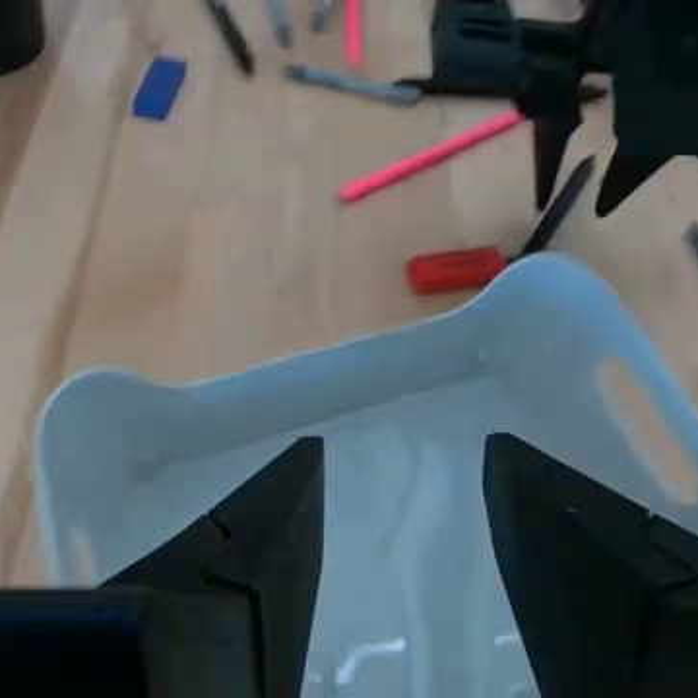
> How far should the hand move laterally to line up with the black pen at pixel (225, 30) (meters)?
left 0.087 m
> How far ahead along the tool axis is the black pen at pixel (225, 30) from the TCP (meters)?
0.358 m
